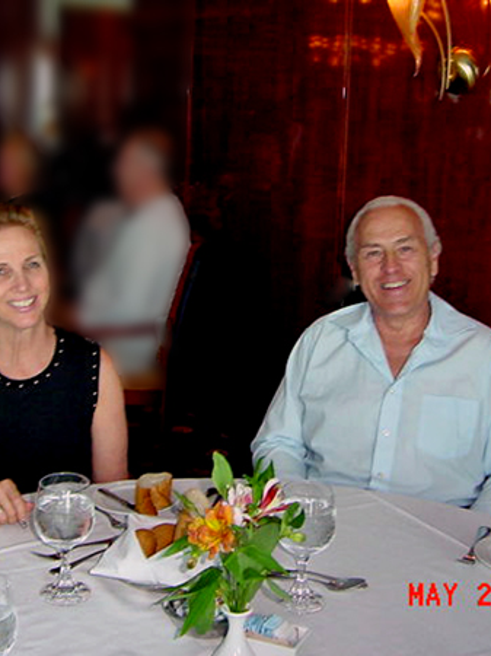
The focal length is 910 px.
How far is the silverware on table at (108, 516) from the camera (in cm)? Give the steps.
Edge pixels: (94, 507), (126, 528)
Physical size ≈ 6.0 cm
Size in the image = √((126 - 94)² + (528 - 507)²) = 38 px
Depth = focal length × physical size / size in the image = 910 × 6.0 / 38 = 143.7 cm
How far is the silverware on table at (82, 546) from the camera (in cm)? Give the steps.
Edge pixels: (32, 553), (119, 536)
Physical size ≈ 13.4 cm
Size in the image = √((119 - 32)² + (553 - 536)²) = 89 px
Depth = focal length × physical size / size in the image = 910 × 13.4 / 89 = 137.0 cm
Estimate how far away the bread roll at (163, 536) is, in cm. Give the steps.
Edge pixels: (162, 523), (162, 550)
Physical size ≈ 3.8 cm
Size in the image = 550 - 523 = 27 px
Depth = focal length × physical size / size in the image = 910 × 3.8 / 27 = 128.1 cm
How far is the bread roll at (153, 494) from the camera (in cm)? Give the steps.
Edge pixels: (153, 473), (153, 516)
Physical size ≈ 7.0 cm
Size in the image = 516 - 473 = 43 px
Depth = focal length × physical size / size in the image = 910 × 7.0 / 43 = 148.1 cm
